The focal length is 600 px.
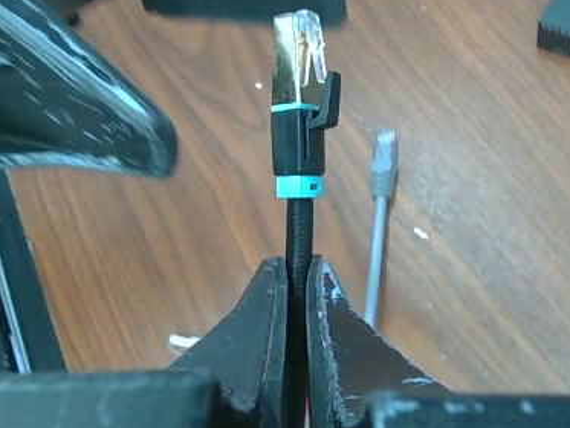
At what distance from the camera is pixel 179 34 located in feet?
1.45

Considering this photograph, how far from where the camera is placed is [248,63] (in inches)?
16.19

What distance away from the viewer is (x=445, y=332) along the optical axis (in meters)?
0.31

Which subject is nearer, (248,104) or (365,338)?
(365,338)

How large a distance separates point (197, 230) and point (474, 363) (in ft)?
0.59

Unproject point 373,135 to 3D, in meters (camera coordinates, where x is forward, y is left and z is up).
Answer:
(0.361, -0.054, 0.048)

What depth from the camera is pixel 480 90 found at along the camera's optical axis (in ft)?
1.14

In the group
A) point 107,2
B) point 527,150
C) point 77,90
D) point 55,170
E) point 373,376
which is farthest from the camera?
point 107,2

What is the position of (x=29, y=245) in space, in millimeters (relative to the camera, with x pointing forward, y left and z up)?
(424, 178, -22)

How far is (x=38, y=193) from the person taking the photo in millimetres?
437

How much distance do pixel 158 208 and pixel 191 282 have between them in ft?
0.19

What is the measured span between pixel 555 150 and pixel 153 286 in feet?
0.81

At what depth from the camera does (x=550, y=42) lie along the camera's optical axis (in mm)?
331

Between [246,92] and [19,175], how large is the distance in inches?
7.31

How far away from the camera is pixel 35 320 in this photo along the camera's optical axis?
0.40 meters

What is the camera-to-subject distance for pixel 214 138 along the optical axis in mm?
400

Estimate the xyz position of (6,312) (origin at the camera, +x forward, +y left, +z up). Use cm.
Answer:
(41.3, 18.8, -6.7)

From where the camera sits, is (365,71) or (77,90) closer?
(77,90)

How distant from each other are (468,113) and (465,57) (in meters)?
0.04

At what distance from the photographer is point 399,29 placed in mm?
379

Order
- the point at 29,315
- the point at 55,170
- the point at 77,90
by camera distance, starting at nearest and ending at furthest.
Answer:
the point at 77,90 → the point at 29,315 → the point at 55,170

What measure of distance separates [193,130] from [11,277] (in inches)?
6.39

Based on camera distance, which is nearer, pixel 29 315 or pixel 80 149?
pixel 80 149
